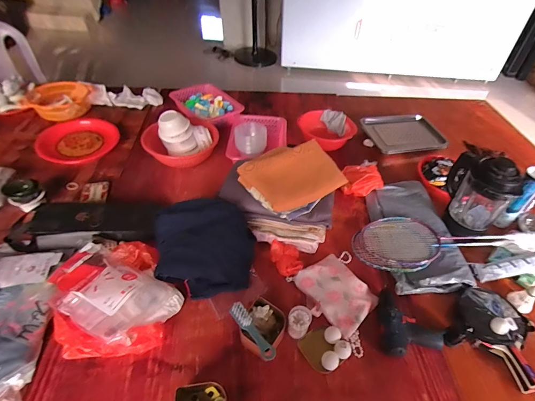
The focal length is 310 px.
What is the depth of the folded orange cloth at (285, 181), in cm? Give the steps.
Opposite edges: (251, 194), (332, 159)
True size across the line of sight ≈ 26.3 cm
Size in the image = √((332 - 251)² + (194 - 159)²) = 88 px
Depth = focal length · true size / size in the image = 310 · 26.3 / 88 = 92.6 cm
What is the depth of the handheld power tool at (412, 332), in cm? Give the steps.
Opposite edges: (378, 299), (443, 347)
True size across the line of sight ≈ 20.5 cm
Size in the image = √((443 - 378)² + (347 - 299)²) = 81 px
Depth = focal length · true size / size in the image = 310 · 20.5 / 81 = 78.5 cm
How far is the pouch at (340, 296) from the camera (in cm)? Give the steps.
Opposite edges: (299, 271), (357, 329)
True size across the line of sight ≈ 22.3 cm
Size in the image = √((357 - 299)² + (329 - 271)²) = 82 px
Depth = focal length · true size / size in the image = 310 · 22.3 / 82 = 84.3 cm
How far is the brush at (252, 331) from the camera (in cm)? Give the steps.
Opposite edges: (233, 304), (272, 359)
True size across the line of sight ≈ 15.3 cm
Size in the image = √((272 - 233)² + (359 - 304)²) = 67 px
Depth = focal length · true size / size in the image = 310 · 15.3 / 67 = 70.8 cm
